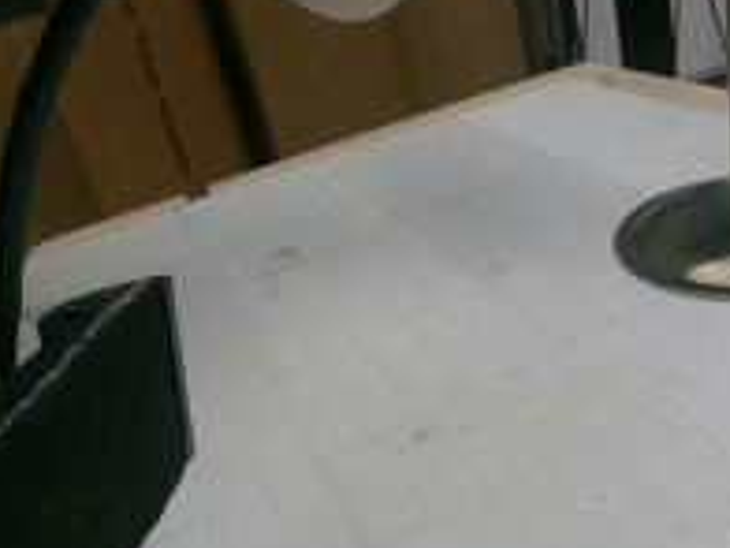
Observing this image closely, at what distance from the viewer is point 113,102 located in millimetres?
1889

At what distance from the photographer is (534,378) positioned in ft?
1.141

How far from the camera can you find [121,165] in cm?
191.4

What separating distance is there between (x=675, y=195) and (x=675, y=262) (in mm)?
81

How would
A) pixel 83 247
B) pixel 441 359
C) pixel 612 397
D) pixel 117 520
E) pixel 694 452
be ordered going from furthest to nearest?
pixel 83 247 → pixel 441 359 → pixel 612 397 → pixel 694 452 → pixel 117 520

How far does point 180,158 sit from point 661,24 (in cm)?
116.8

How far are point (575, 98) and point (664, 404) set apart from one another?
0.452m

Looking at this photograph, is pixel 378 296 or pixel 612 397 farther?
pixel 378 296

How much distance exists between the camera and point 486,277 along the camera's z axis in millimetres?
443

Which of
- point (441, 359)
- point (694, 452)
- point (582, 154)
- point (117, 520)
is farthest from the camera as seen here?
point (582, 154)

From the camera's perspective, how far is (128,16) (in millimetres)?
1889

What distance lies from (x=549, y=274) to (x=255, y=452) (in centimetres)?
18.1

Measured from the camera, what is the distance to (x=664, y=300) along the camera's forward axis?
0.377 metres

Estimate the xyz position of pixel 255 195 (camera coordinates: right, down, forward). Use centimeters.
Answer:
(-8.6, -6.4, 67.6)

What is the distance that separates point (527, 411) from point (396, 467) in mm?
58

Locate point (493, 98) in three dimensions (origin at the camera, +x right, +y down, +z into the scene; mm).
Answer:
(124, -168, 766)

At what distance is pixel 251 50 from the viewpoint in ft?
6.521

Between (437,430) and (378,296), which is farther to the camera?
(378,296)

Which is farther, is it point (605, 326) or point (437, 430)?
point (605, 326)

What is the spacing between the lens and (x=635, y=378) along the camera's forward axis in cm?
32.8

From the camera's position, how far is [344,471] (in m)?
0.327

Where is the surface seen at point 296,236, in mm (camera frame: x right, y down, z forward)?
(-45, -26, 573)

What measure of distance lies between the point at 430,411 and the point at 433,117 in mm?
466
